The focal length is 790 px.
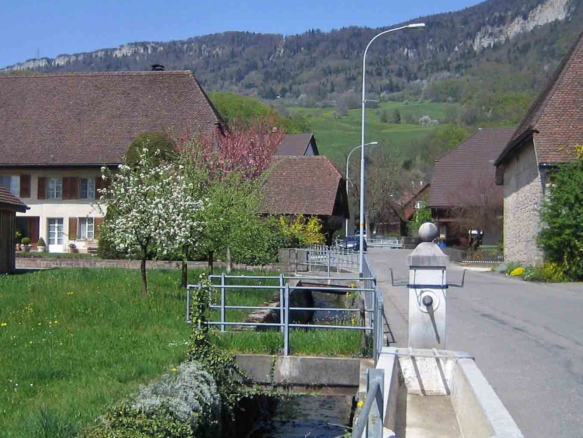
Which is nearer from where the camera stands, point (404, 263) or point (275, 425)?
point (275, 425)

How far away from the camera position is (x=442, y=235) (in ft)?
198

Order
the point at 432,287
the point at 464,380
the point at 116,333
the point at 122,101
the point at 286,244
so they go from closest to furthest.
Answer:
the point at 464,380 → the point at 432,287 → the point at 116,333 → the point at 286,244 → the point at 122,101

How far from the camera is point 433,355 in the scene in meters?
7.99

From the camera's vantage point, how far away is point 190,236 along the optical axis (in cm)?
1705

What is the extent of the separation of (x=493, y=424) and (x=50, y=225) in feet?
132

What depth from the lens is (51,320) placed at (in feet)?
42.1

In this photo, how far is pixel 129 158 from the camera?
35347mm

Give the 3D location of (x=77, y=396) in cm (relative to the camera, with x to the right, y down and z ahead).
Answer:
(-205, 170, 749)

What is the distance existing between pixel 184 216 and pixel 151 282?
4254mm

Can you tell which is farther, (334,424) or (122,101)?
(122,101)

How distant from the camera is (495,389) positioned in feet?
32.8

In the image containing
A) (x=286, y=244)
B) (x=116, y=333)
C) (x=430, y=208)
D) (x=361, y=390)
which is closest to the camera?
(x=361, y=390)

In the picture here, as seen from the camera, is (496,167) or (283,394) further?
(496,167)

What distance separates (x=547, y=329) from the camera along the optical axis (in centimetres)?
1551

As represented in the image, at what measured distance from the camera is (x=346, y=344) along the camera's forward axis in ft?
40.3

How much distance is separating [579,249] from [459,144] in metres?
35.6

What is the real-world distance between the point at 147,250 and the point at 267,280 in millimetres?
7321

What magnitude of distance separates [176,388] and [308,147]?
2651 inches

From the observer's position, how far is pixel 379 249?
66.9m

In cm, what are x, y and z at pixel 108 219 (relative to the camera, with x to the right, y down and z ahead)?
(-468, 1, 2011)

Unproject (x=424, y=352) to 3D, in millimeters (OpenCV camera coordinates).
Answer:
(1363, 1363, 8116)

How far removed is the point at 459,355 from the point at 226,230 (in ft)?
41.2
